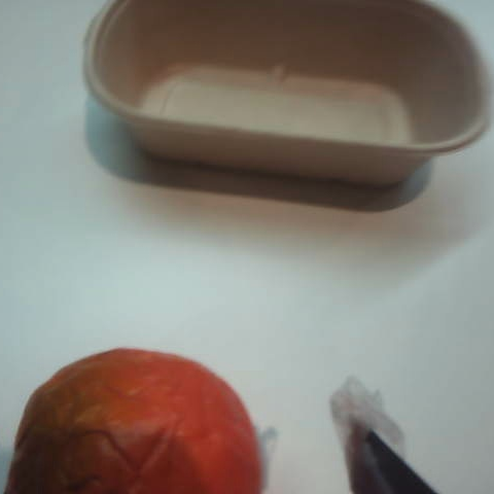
sideways offset of the orange at (126, 421) from fingertips: Left 1.2 cm
camera range to the orange at (126, 421): 12.1 cm
